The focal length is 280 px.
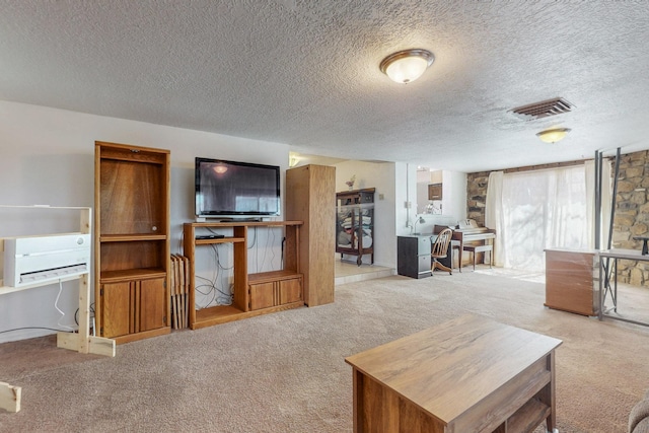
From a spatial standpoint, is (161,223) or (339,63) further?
(161,223)

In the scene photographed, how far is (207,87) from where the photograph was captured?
2252 mm

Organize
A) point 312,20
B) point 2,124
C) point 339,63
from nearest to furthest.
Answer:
1. point 312,20
2. point 339,63
3. point 2,124

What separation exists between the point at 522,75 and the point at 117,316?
3.83 meters

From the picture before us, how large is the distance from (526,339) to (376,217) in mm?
4285

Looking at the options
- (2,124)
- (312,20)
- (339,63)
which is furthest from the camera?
(2,124)

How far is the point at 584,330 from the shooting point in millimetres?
2863

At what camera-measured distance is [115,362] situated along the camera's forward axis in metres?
2.21

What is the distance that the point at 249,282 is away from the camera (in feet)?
10.7

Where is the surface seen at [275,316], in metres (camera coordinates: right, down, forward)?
(-0.56, 1.14, 3.23)

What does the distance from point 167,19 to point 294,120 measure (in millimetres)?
1628

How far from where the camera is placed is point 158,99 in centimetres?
247

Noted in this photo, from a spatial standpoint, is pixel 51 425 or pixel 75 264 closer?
pixel 51 425

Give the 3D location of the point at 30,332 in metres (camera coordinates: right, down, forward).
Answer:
(-2.70, 1.06, 2.61)

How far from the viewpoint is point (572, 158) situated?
16.7ft

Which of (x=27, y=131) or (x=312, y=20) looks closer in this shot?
(x=312, y=20)

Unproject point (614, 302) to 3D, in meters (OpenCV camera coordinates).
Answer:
(3.47, 1.03, 3.40)

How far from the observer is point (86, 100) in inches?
97.7

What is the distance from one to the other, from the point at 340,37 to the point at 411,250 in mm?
4196

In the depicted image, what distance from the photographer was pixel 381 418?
1.26 m

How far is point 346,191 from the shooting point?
6422mm

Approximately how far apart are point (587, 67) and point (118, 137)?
4.06 m

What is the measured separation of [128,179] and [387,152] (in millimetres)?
3566
